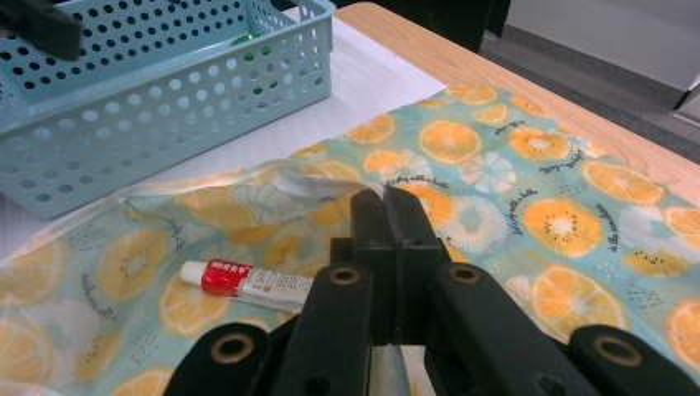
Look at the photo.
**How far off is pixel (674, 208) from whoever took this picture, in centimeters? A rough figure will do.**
23cm.

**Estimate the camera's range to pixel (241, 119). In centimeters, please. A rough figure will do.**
31cm.

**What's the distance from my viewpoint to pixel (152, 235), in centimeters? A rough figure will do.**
22cm.

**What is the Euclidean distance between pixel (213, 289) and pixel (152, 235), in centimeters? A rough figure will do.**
5cm.

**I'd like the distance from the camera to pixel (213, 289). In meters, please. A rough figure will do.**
0.21m.

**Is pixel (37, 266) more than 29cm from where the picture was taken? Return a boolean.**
False

